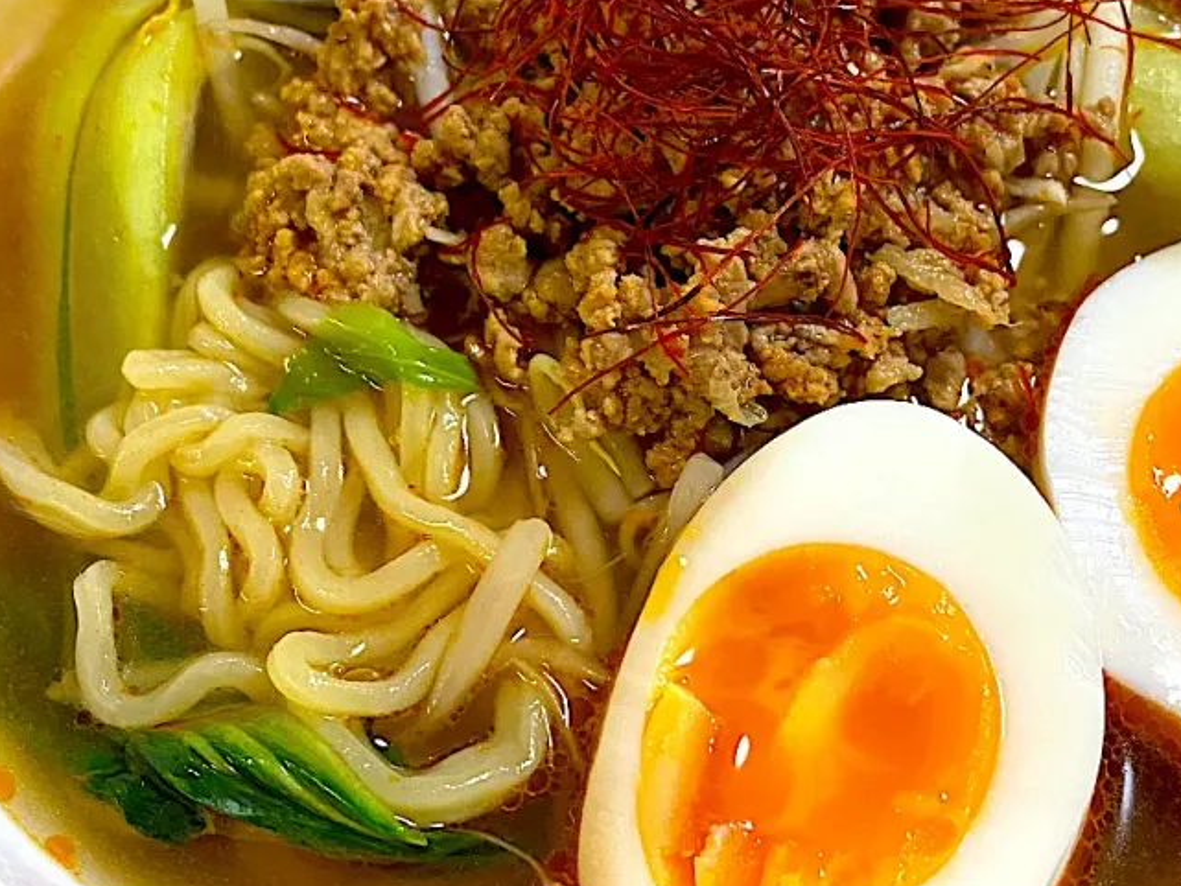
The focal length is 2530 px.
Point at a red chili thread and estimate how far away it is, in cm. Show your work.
Location: (769, 54)
Edges: (433, 105), (1117, 21)
Span in pixels = sqrt((1117 - 433)^2 + (105 - 21)^2) = 689 px
Real span ≈ 6.3 cm
Depth = focal length * real span / span in pixels = 2530 * 6.3 / 689 = 23.1 cm
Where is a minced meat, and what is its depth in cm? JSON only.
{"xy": [787, 249], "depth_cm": 22.4}
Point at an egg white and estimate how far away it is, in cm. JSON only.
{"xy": [1019, 807], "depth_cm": 19.8}
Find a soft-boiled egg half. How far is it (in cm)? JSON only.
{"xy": [842, 746], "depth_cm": 19.9}
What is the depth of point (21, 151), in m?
0.24
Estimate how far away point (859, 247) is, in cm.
22.6
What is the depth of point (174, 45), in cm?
23.9
